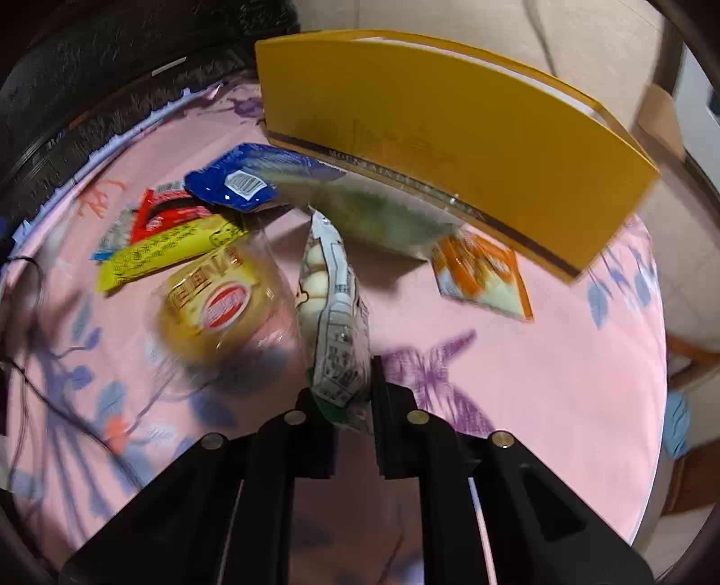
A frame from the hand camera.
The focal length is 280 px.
When you look at this photo, can you tell me which of the two, point [313, 342] or point [491, 114], is positioned farther away from the camera that took it?
point [491, 114]
Tell me: point [148, 163] or point [510, 178], which is nearer the camera?
point [510, 178]
Distance of point [199, 186] from the lens, in centimetres?
17.0
Which is nearer to the camera, would you say: point [497, 224] or point [358, 164]?
point [497, 224]
